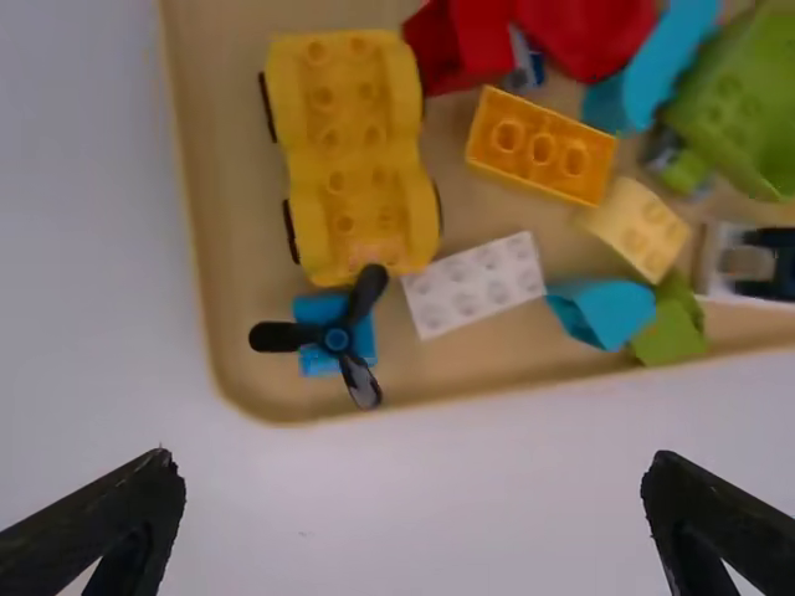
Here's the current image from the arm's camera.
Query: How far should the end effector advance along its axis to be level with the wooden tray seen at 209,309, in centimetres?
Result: For the fingertips to be even with the wooden tray seen at 209,309, the arm must advance 11.4 cm.
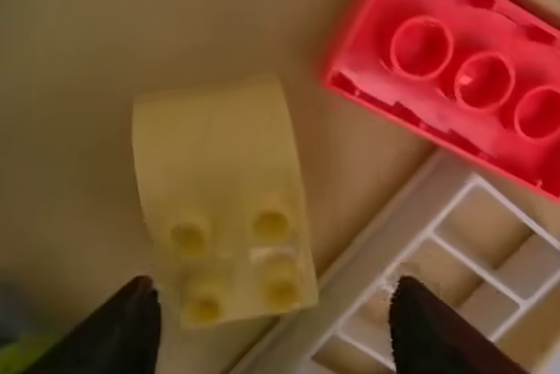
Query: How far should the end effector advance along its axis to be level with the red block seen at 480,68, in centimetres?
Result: For the fingertips to be even with the red block seen at 480,68, the arm must advance 3.0 cm.
